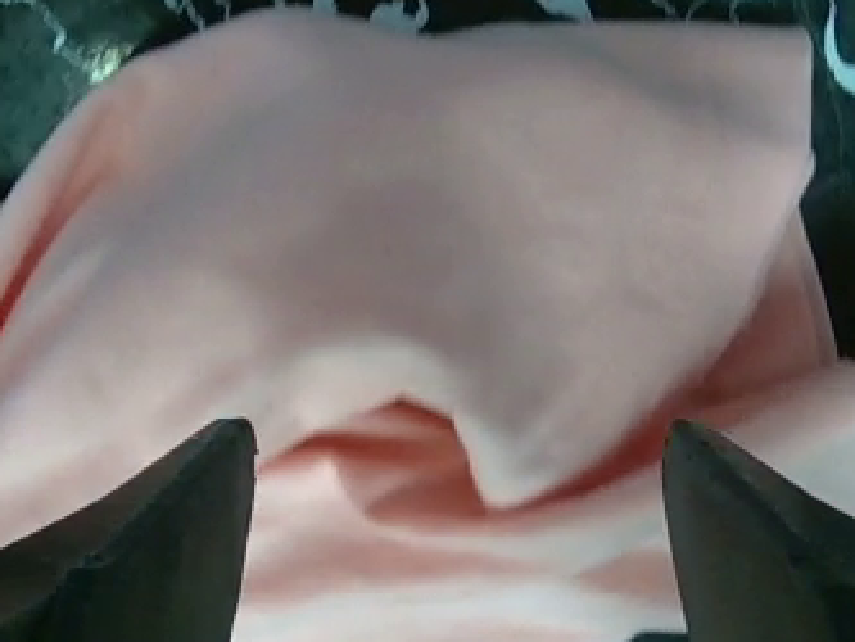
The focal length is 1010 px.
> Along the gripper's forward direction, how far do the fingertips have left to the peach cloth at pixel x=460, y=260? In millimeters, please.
Around 45 mm
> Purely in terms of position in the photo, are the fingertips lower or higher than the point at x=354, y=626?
Higher
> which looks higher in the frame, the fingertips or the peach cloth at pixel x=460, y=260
The peach cloth at pixel x=460, y=260
